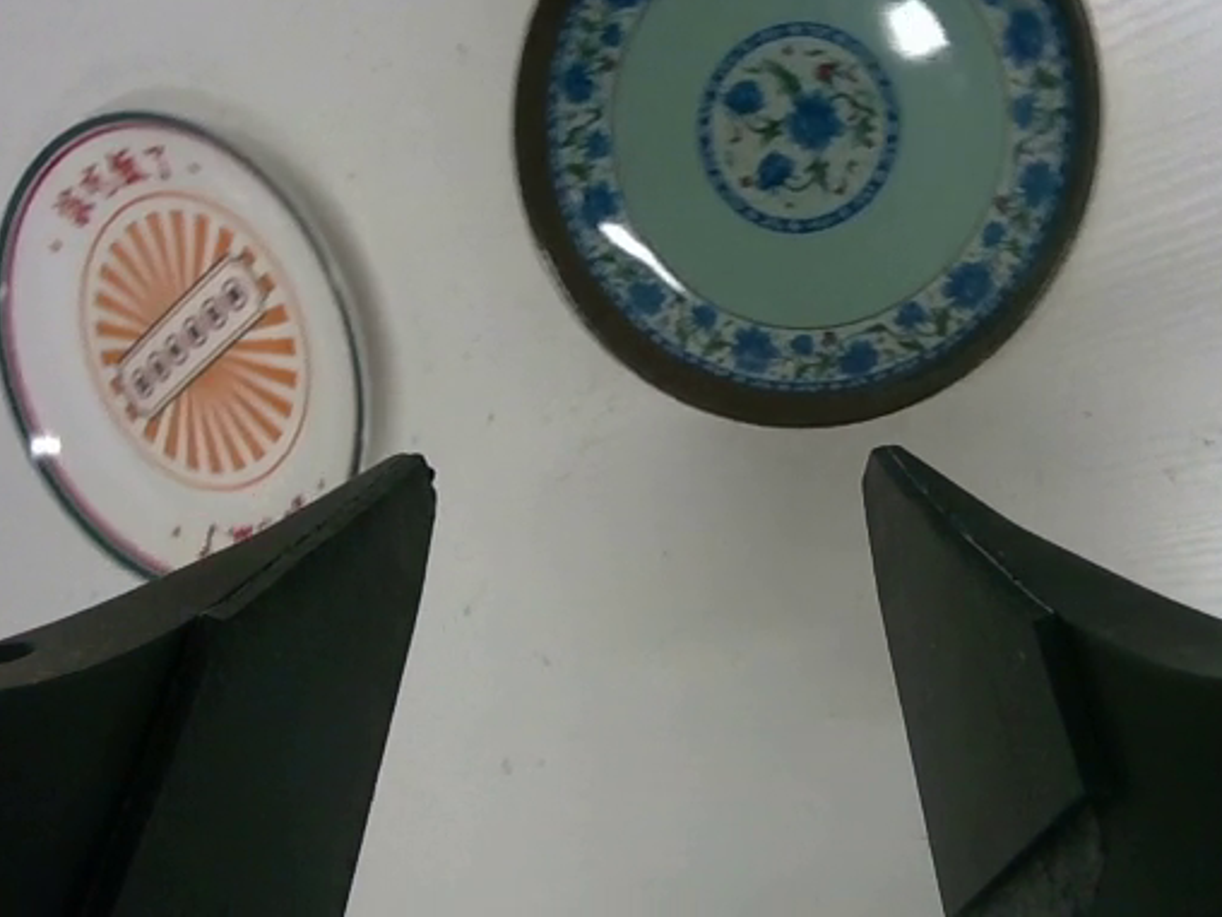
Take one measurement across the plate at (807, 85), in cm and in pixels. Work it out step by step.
Real span ~ 14.9 cm
Edge pixels: (515, 116), (1098, 116)
Span in the image = 1098 - 515 = 583 px
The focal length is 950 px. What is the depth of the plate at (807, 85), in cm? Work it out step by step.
Depth = focal length * real span / span in the image = 950 * 14.9 / 583 = 24.3 cm
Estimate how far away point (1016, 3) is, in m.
0.218
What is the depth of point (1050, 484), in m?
0.253
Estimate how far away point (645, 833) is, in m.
0.324
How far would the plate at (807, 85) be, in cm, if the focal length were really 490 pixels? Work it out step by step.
Depth = focal length * real span / span in the image = 490 * 14.9 / 583 = 12.5 cm
